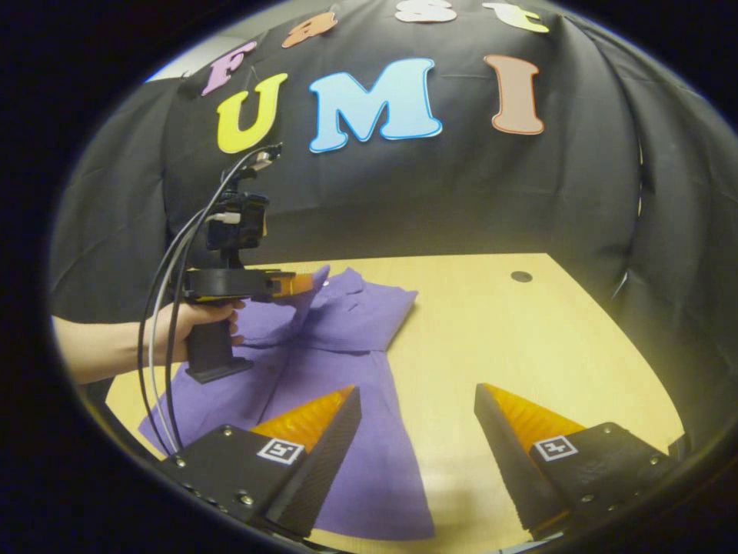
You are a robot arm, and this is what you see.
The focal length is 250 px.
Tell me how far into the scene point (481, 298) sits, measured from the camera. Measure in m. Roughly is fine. 0.43m.
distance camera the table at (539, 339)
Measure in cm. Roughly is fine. 30cm.
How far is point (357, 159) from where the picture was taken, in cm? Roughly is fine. 55cm.
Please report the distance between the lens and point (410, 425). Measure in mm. 233mm.
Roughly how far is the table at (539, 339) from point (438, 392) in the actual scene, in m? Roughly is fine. 0.19m.
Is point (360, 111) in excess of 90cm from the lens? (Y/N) N.
